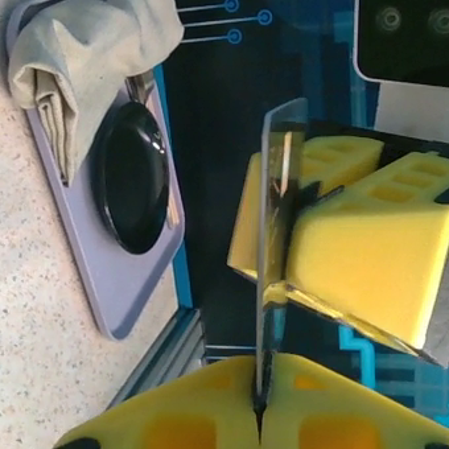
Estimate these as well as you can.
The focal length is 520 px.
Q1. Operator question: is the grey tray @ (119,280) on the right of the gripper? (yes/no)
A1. no

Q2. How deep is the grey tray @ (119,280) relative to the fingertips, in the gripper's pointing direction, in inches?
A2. around 13.2 inches

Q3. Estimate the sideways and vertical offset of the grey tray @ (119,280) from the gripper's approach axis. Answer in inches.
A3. 5.4 inches left, 8.9 inches down

